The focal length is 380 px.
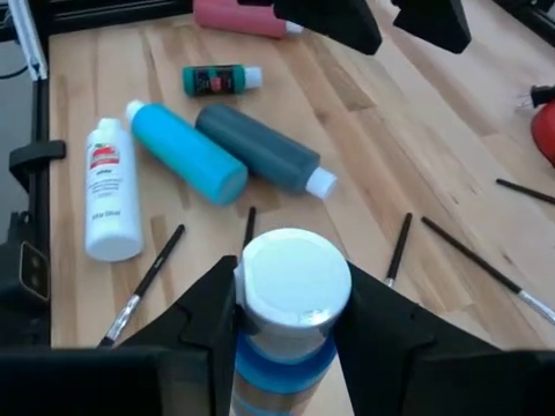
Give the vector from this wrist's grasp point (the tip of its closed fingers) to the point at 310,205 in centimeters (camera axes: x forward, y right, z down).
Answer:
(28.9, 3.2, -2.2)

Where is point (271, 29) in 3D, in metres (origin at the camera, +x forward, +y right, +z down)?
(0.551, -0.010, -0.263)

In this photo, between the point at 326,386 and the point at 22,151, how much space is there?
15.71 inches

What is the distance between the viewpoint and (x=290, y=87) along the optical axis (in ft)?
1.664

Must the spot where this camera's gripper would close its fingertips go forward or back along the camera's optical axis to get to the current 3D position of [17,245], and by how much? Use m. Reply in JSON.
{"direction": "forward", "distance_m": 0.177}

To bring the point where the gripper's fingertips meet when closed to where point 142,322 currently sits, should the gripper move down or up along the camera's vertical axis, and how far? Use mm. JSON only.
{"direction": "down", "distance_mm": 80}

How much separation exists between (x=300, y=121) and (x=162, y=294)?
267 millimetres

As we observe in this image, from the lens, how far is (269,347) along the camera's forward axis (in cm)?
8.7

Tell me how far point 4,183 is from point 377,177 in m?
1.511

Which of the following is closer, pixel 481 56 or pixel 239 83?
pixel 239 83

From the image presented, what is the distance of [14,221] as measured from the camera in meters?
0.322

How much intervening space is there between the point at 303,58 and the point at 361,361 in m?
0.530

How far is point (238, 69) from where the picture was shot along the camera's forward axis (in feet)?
1.542

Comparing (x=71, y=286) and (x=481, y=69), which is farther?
(x=481, y=69)

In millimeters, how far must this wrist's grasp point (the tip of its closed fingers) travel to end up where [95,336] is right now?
265

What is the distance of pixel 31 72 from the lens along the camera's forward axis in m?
0.480

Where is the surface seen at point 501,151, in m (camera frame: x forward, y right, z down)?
(0.463, 0.264, -0.066)

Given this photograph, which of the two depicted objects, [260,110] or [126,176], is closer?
[126,176]

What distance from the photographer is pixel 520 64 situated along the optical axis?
56.7 centimetres

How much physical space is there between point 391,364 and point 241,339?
0.039m

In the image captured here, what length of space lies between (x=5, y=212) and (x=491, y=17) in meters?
1.541

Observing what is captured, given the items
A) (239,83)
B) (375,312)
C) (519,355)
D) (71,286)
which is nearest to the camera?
(519,355)

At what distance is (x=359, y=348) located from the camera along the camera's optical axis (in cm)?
8.0

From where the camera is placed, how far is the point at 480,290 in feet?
1.173

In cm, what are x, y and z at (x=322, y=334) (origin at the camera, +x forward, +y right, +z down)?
(8.4, 1.0, 2.8)

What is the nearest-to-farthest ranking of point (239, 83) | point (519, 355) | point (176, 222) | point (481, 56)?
point (519, 355)
point (176, 222)
point (239, 83)
point (481, 56)

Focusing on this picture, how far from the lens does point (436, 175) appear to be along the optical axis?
435 mm
